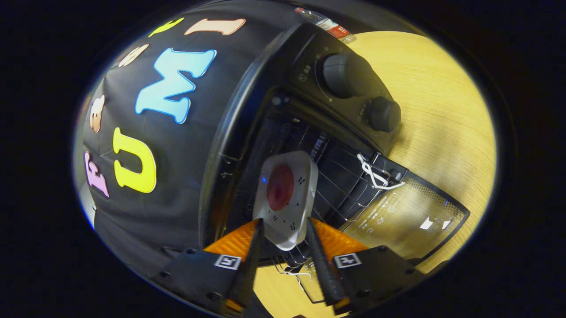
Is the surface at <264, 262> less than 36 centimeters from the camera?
Yes

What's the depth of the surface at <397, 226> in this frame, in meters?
0.118 meters

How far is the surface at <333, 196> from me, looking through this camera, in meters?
0.192 meters

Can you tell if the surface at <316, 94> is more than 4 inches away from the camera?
No

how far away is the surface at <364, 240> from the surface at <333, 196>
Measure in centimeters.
9.4 centimeters

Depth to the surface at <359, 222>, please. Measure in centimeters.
17.0 centimeters

